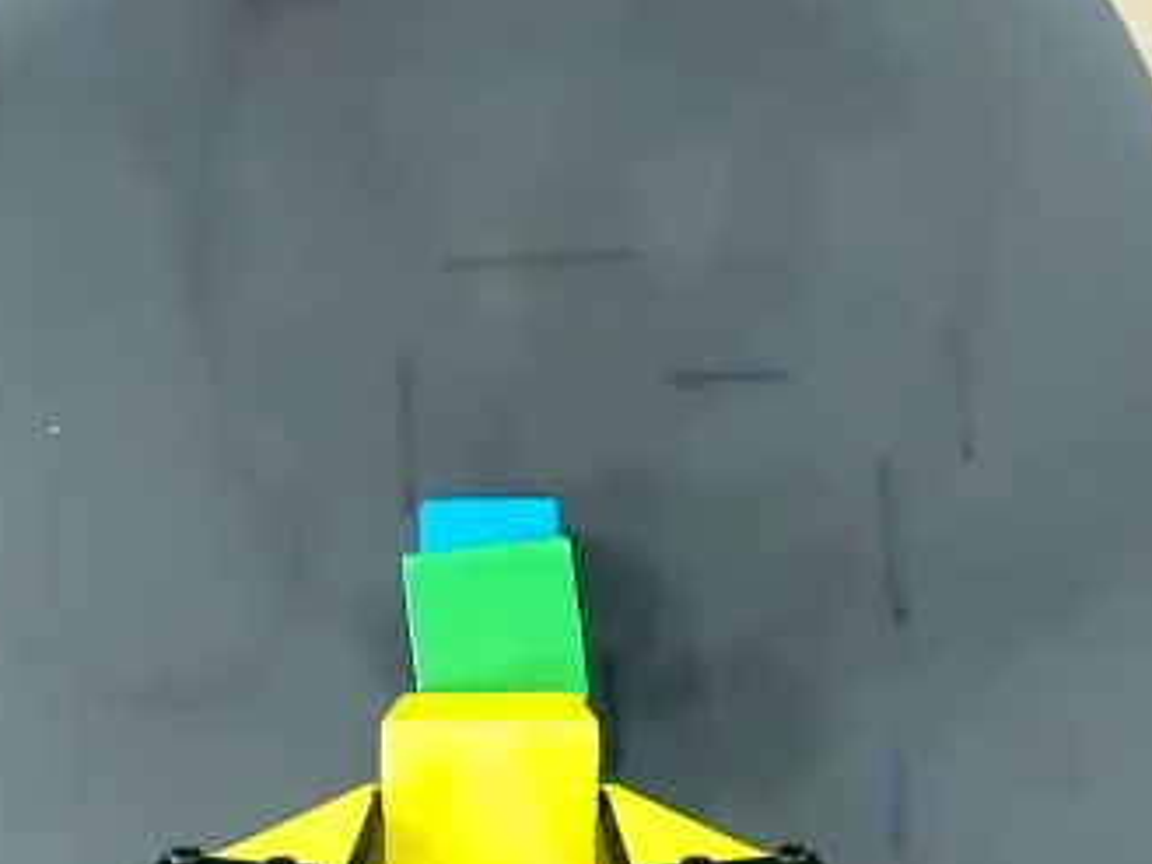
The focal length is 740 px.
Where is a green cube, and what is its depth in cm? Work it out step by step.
Location: (491, 620)
Endpoints: (412, 631), (579, 614)
Apparent size = sqrt((579 - 412)^2 + (631 - 614)^2) = 168 px
Actual size: about 3.0 cm
Distance from the camera = focal length * actual size / apparent size = 740 * 3.0 / 168 = 13.2 cm
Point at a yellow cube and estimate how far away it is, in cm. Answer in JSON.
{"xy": [484, 799], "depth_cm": 9.9}
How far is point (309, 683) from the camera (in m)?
0.185
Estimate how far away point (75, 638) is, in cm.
18.7
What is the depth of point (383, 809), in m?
0.100
